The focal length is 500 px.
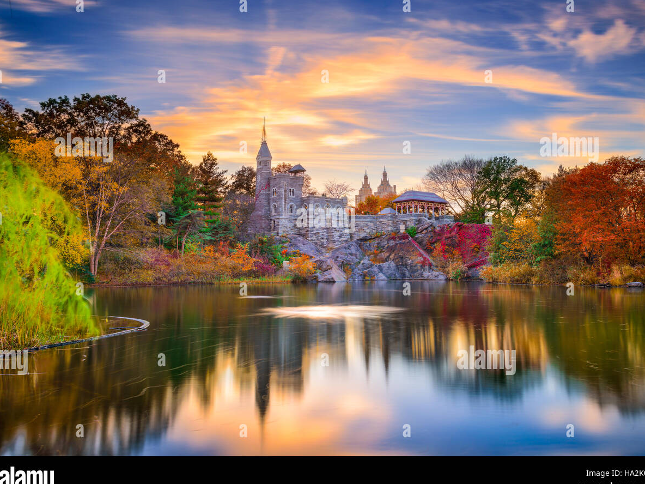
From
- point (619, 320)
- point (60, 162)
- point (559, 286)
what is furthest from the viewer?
point (559, 286)

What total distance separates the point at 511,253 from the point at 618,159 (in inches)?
413

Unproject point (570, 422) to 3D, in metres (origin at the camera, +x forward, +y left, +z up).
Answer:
(5.16, -2.59, -1.88)

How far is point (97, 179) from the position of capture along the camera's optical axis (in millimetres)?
31361

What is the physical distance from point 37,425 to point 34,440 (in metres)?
0.42

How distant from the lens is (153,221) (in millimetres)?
37812

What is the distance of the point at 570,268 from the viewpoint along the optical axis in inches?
1237

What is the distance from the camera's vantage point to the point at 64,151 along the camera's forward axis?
2826 cm

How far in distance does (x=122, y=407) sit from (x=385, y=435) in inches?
119

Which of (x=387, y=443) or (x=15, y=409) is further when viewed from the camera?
(x=15, y=409)

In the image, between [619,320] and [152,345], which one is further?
[619,320]

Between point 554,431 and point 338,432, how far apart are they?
2138mm

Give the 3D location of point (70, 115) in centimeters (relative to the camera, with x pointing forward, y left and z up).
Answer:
(3268, 1655, 830)

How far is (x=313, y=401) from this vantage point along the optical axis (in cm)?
598

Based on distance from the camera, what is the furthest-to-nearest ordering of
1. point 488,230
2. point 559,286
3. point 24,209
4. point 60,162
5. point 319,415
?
1. point 488,230
2. point 559,286
3. point 60,162
4. point 24,209
5. point 319,415

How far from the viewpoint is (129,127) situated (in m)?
34.8

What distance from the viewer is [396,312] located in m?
16.4

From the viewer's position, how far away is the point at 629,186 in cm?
2776

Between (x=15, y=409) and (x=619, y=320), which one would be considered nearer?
(x=15, y=409)

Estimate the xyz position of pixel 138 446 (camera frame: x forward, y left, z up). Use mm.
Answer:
(4500, 1671, -1849)

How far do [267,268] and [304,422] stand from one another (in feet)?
113

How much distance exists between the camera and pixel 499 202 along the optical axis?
5879 centimetres

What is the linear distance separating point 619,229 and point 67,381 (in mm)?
28923
